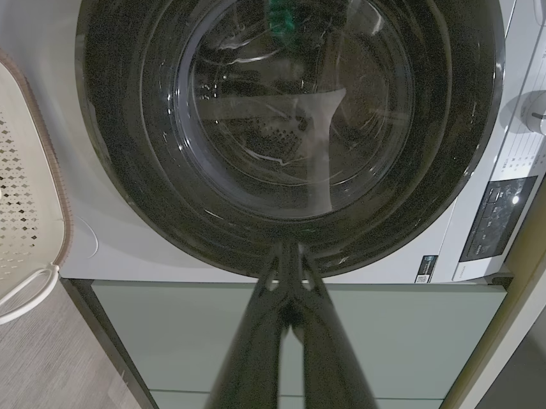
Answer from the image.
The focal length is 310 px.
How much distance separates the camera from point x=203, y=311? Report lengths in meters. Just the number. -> 0.666
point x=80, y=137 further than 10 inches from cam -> yes
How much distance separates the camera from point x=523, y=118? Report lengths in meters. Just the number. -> 0.366
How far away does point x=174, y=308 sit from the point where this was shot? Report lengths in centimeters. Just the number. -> 67.1
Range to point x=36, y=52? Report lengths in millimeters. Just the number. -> 390
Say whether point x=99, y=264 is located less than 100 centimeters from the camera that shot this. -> yes
